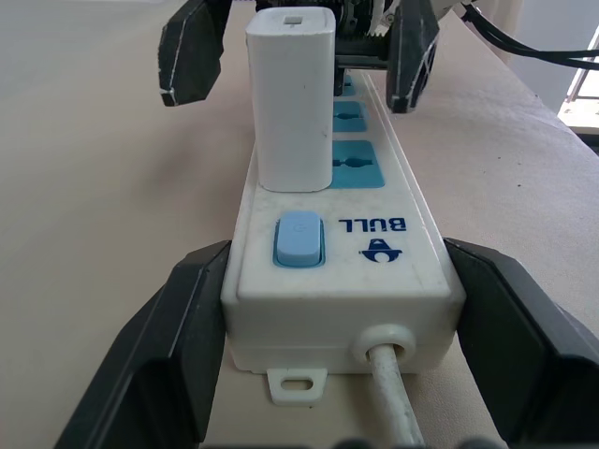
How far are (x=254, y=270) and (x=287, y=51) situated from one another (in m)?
0.05

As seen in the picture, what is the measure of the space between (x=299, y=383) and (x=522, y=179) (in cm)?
15.4

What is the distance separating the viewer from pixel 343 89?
184mm

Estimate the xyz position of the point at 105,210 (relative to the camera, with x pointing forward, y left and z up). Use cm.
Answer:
(16.6, 8.8, 0.8)

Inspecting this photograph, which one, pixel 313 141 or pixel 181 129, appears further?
pixel 181 129

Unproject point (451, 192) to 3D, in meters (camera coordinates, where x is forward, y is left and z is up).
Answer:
(0.176, -0.072, 0.017)

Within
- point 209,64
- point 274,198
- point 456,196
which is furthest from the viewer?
point 456,196

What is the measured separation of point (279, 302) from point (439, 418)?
0.174 feet

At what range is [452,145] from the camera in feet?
0.69

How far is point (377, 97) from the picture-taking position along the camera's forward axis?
0.588ft

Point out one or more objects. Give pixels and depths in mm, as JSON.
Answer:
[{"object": "white charger", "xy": [291, 97], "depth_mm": 97}, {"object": "blue switch", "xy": [297, 238], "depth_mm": 95}]

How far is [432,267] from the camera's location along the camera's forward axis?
89mm

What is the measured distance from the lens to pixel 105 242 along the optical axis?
0.15 m

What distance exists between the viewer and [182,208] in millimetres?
166

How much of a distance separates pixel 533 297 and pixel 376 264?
0.111 feet

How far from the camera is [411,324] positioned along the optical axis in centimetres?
8.9

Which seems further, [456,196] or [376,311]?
[456,196]

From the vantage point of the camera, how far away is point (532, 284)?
71 millimetres
